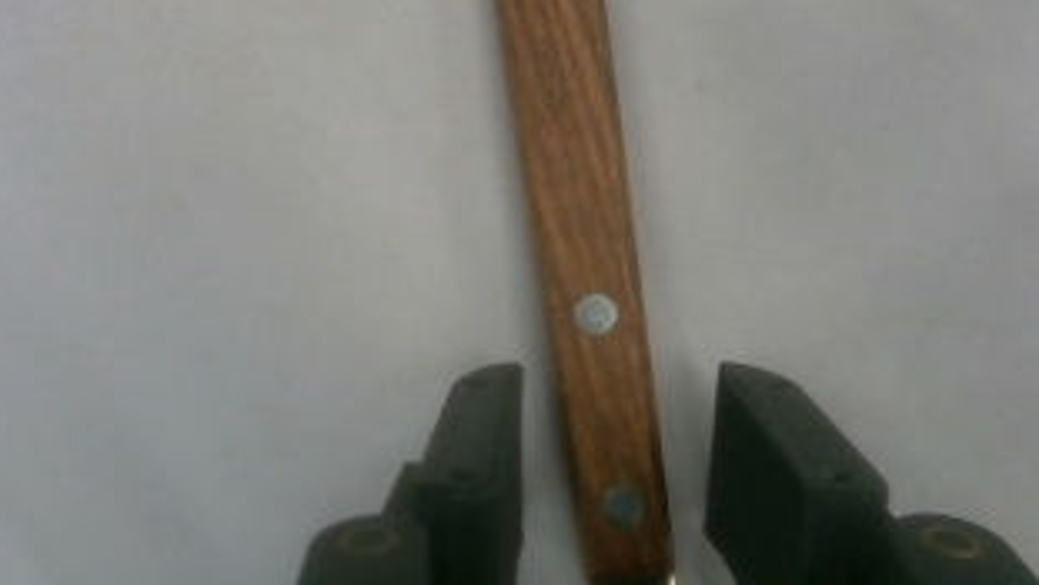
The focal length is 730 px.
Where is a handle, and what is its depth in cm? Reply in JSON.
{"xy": [566, 11], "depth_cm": 10.5}
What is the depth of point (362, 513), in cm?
11.7
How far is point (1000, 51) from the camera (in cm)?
11.5
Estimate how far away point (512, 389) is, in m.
0.098
